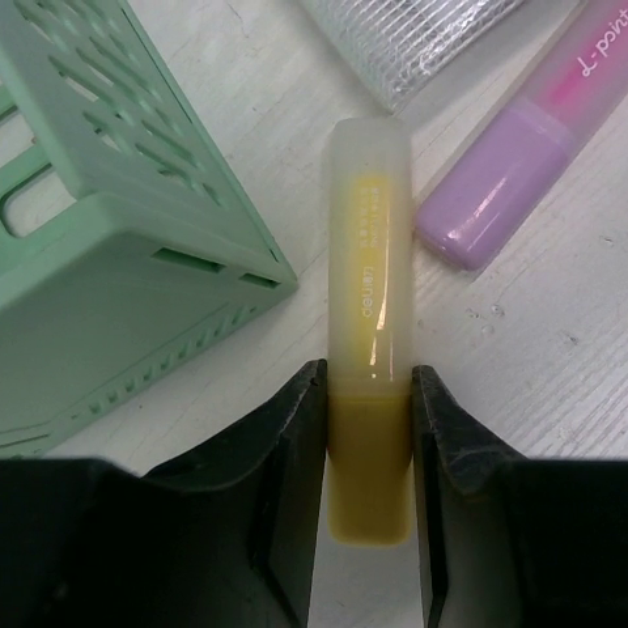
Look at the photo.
**How wide should I open the fingers to get around the yellow highlighter @ [368, 236]? A rough figure will do.**
2cm

**Please identify which of the purple highlighter @ [544, 144] and the green file rack @ [100, 262] is nearest the camera.
1: the green file rack
2: the purple highlighter**
1

**Next: overall length of the yellow highlighter @ [368, 236].
1: 8cm
2: 12cm
3: 3cm
4: 5cm**
2

**If you measured straight from the yellow highlighter @ [368, 236] to the purple highlighter @ [544, 144] with a ruler, what would you get?
1: 20cm
2: 5cm
3: 10cm**
2

